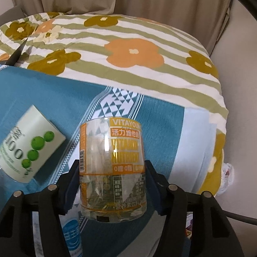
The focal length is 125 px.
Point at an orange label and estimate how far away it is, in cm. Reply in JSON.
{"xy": [112, 165], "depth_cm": 8.4}
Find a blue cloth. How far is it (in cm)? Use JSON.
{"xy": [62, 98], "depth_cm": 19.3}
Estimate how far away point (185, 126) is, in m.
0.162
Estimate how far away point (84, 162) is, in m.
0.093
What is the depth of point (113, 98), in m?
0.193
